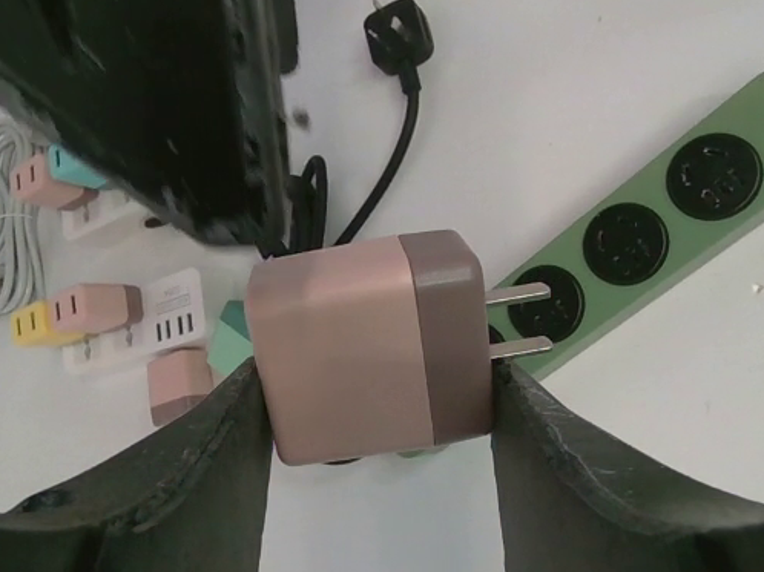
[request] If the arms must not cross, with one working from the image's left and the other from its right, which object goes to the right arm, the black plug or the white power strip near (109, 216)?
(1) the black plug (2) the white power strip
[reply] 1
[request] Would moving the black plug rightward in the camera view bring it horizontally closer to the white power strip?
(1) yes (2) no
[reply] 2
